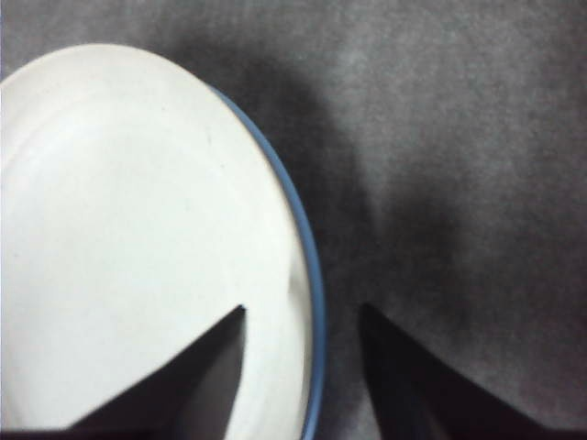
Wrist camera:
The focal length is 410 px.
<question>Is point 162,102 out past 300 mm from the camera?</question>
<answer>no</answer>
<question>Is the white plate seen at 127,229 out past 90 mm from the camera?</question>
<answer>yes</answer>
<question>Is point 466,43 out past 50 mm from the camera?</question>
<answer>yes</answer>
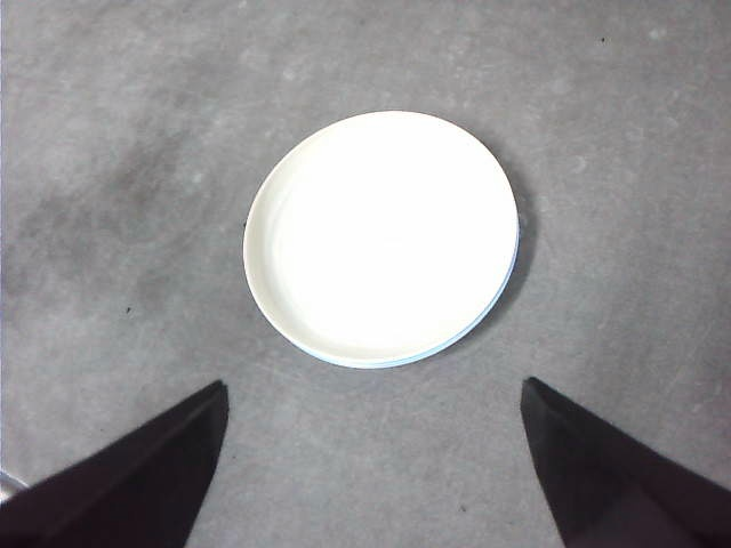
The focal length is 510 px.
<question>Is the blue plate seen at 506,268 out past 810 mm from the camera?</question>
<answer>no</answer>
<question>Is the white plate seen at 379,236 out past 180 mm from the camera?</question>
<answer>yes</answer>
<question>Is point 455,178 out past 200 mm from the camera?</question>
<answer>yes</answer>
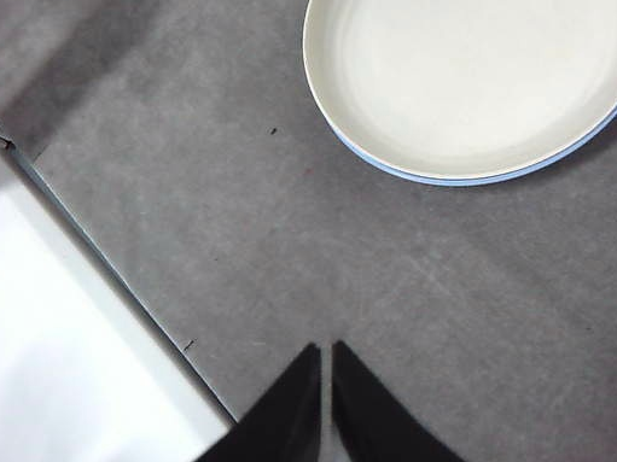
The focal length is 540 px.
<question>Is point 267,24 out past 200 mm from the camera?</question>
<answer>yes</answer>
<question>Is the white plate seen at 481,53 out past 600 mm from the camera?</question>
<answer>no</answer>
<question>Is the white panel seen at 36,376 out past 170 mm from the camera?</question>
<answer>yes</answer>
